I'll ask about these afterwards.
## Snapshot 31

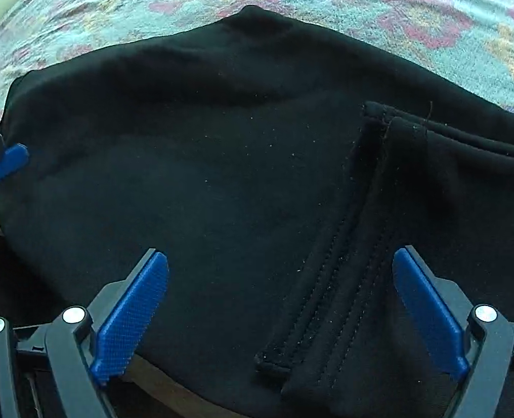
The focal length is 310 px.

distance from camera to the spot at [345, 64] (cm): 16.4
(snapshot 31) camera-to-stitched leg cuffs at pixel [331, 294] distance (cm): 13.1
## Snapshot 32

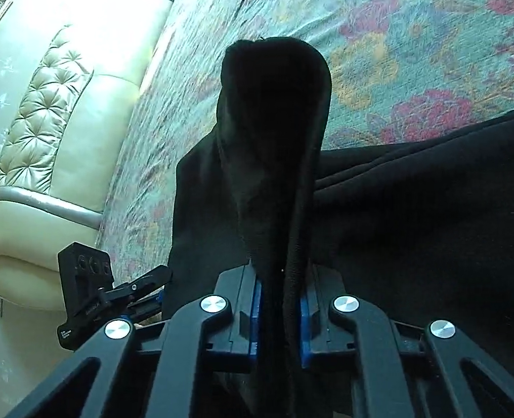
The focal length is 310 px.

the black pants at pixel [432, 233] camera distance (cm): 15.0
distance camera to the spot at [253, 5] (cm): 50.1
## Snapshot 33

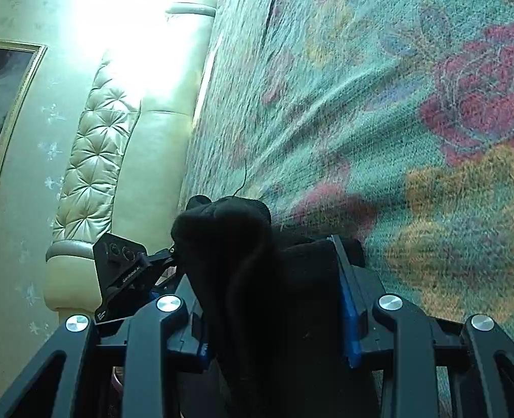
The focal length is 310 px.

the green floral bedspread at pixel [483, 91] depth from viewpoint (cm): 8.7
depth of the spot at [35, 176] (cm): 139.0
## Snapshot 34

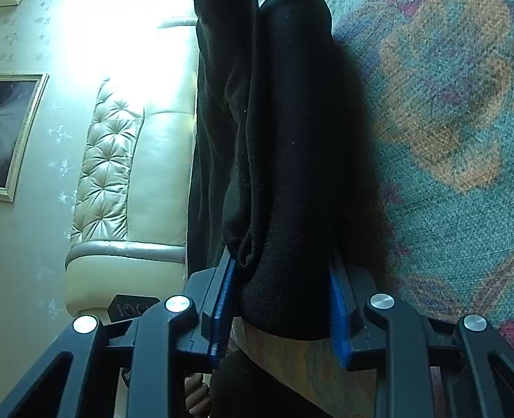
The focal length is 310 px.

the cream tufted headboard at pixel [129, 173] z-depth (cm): 134.8
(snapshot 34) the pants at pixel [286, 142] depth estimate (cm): 11.7
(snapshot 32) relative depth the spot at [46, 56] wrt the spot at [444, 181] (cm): 105.5
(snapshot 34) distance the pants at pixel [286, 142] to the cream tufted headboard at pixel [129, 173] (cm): 137.7
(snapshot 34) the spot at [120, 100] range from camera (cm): 146.6
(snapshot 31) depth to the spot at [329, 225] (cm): 14.4
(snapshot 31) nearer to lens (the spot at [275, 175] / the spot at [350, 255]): spot at [350, 255]
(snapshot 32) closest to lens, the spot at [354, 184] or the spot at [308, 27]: spot at [354, 184]
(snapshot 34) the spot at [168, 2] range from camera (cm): 162.1
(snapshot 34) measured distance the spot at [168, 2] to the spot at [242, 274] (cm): 208.3
